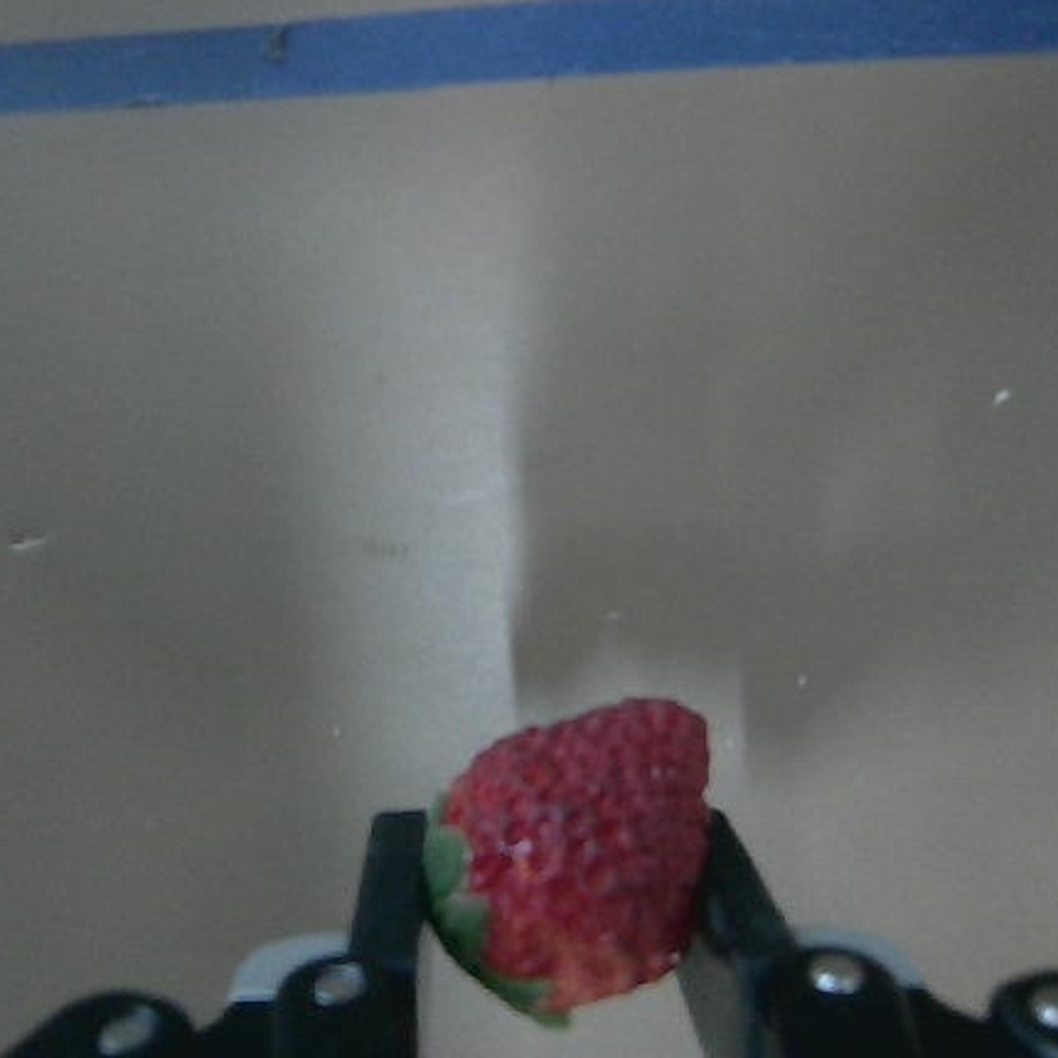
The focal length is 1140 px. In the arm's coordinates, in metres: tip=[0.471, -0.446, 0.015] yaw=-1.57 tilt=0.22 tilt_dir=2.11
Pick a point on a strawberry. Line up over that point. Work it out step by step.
Strawberry: pixel (579, 842)
Going straight down, the gripper lands at: (550, 882)
Offset right in the picture ≈ 0.006 m
Offset up in the picture ≈ 0.020 m
Picture right, in the arm's axes = (cos(yaw), sin(yaw)) = (cos(-1.57), sin(-1.57)) = (0.001, -1.000)
Picture up, in the arm's axes = (-sin(yaw), cos(yaw)) = (1.000, 0.001)
Move = offset right × picture right + offset up × picture up = 0.006 × (0.001, -1.000) + 0.020 × (1.000, 0.001) = (0.020, -0.006) m
Goal = tip + move = (0.471, -0.446) + (0.020, -0.006) = (0.491, -0.452) m
Length of the move = √(0.020² + (-0.006)²) = 0.021 m
Lined up before moving (within 0.02 m)? 0.021 ≥ 0.02, so no
